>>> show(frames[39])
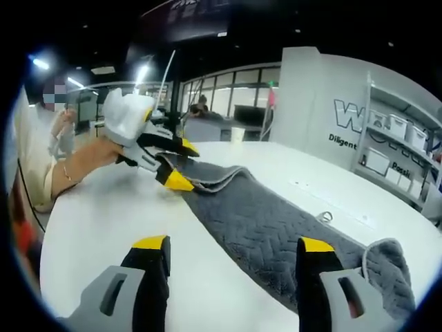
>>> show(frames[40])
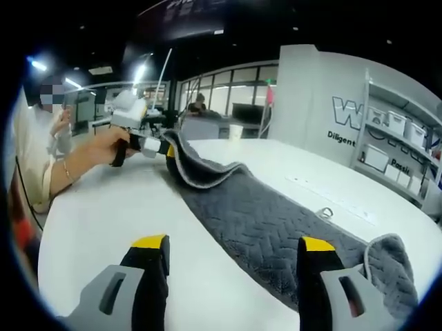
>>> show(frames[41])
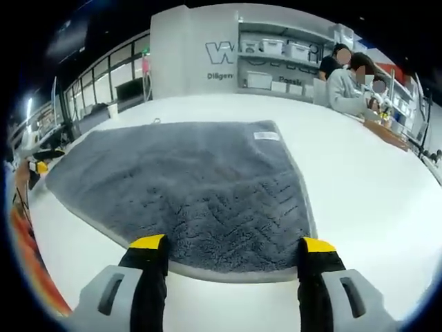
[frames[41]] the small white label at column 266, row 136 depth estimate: 0.282 metres
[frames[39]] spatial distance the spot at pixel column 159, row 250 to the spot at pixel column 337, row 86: 2.906 metres
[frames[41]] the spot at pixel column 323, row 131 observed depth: 0.355 metres
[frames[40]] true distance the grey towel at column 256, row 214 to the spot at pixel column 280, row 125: 2.675 metres
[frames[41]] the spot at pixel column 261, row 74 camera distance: 1.852 metres
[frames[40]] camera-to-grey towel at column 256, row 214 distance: 0.220 metres
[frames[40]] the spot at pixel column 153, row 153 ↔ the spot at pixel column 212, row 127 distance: 1.996 metres
